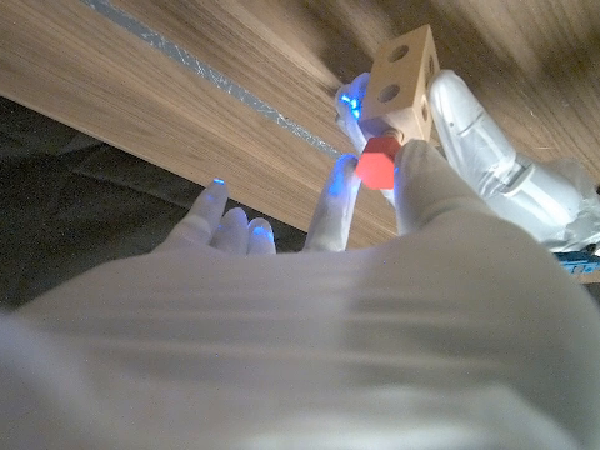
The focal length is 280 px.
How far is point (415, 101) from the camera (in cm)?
15.5
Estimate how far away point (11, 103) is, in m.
0.403
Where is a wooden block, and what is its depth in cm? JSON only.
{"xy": [405, 69], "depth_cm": 16.7}
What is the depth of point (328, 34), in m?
0.244
